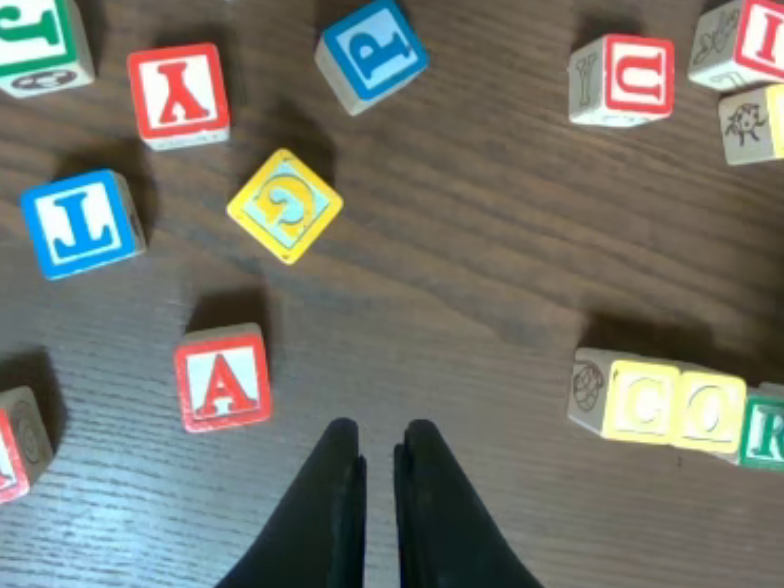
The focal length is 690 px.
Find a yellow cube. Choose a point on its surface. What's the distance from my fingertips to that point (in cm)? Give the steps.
Where the fingertips would meet: at (369, 458), depth ≈ 9.5 cm
Yellow cube: at (283, 207), depth ≈ 23.7 cm
Forward = object depth - fingertip depth = 23.7 - 9.5 = 14.2 cm
Right of the fingertips ≈ -3.1 cm
Down from the fingertips ≈ -3.7 cm
Straight-line distance = sqrt(forward^2 + right^2 + down^2) = sqrt(14.2^2 + (-3.1)^2 + (-3.7)^2) = 15.0 cm
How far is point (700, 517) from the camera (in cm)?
30.0
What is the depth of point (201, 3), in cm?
26.4
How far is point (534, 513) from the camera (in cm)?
28.5
